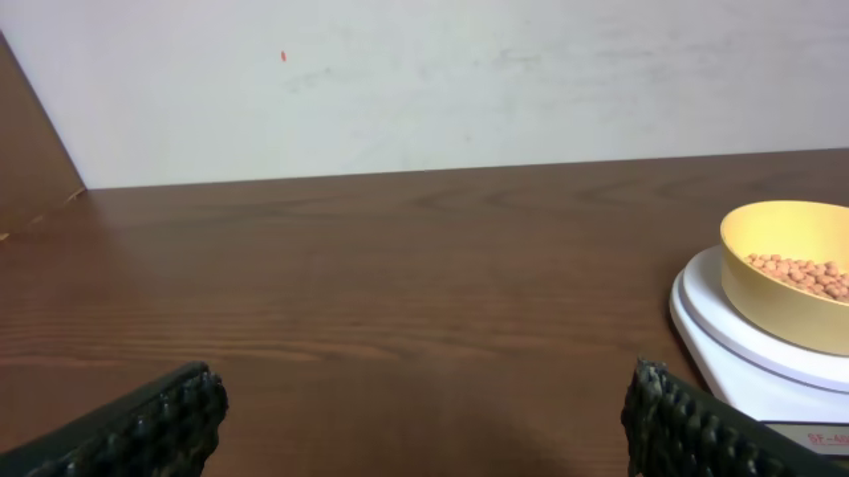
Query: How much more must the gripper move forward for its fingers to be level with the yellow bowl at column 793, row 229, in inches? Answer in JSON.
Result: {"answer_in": 8.1}
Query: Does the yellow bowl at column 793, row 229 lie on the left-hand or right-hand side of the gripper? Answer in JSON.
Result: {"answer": "right"}
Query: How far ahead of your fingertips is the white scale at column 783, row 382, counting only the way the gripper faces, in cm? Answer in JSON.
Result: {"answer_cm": 11.6}
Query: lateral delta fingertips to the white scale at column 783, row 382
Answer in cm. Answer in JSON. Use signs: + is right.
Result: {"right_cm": 20.7}
